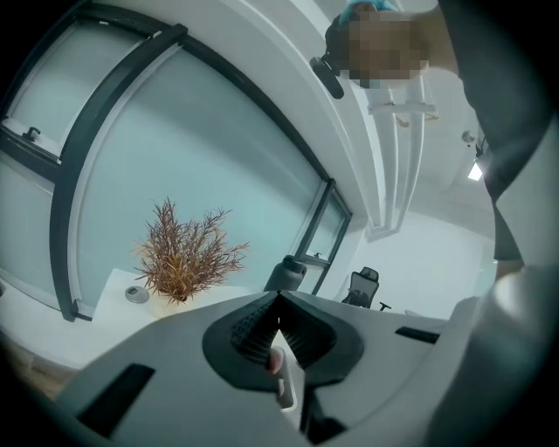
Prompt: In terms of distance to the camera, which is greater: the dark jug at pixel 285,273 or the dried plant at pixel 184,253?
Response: the dark jug

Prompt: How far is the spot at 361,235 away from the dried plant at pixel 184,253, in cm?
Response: I get 208.6 cm.

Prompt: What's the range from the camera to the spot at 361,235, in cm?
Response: I'd say 176.6 cm.

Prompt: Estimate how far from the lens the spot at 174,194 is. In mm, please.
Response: Estimated at 559 mm.

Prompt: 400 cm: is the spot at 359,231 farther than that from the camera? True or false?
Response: False

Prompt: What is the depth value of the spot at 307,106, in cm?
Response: It's 61.6 cm away.

